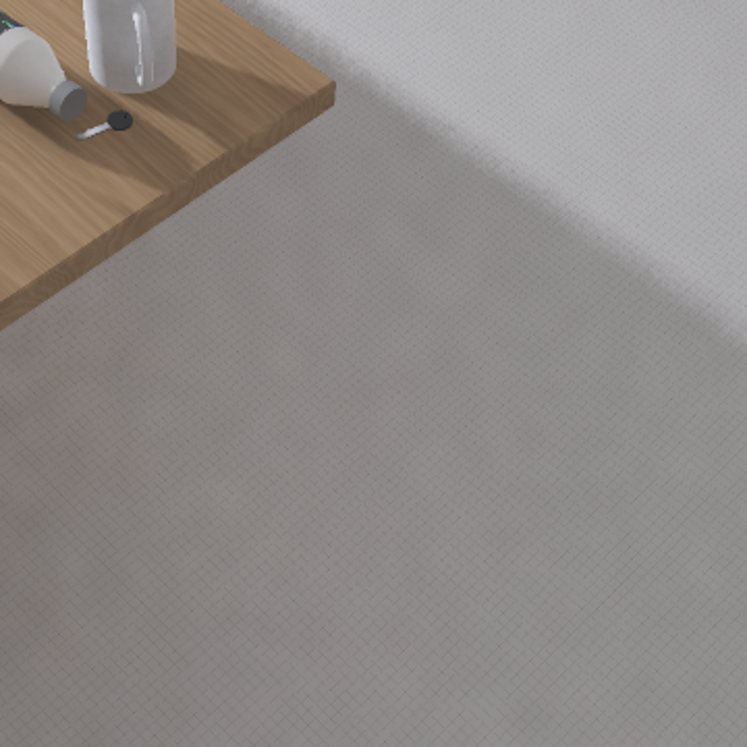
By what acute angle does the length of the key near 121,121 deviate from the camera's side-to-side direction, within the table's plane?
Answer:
26°
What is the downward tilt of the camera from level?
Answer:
53°
